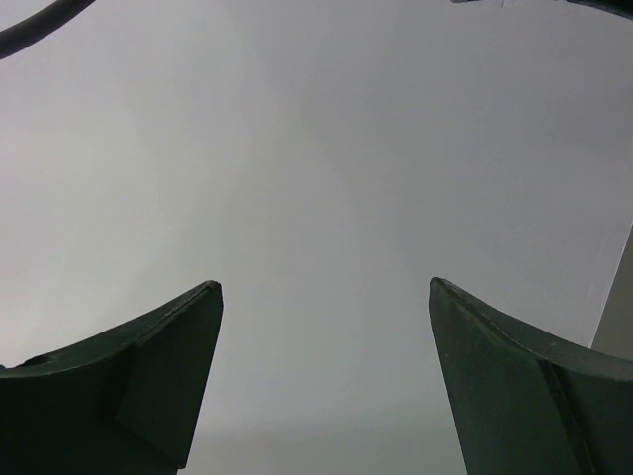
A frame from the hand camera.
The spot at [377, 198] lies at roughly 45 cm from the camera.
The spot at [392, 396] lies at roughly 50 cm from the camera.
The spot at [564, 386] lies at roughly 6 cm from the camera.
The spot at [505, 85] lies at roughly 40 cm from the camera.
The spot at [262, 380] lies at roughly 54 cm from the camera.
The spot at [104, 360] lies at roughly 7 cm from the camera.
